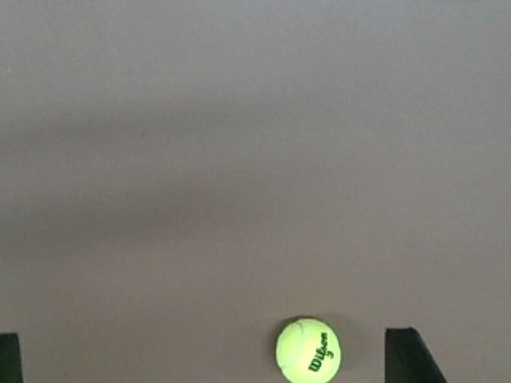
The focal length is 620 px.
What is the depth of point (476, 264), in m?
0.668
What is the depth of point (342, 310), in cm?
67.9
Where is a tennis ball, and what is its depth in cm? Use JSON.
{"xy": [307, 343], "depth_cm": 63.4}
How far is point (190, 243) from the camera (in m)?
0.670
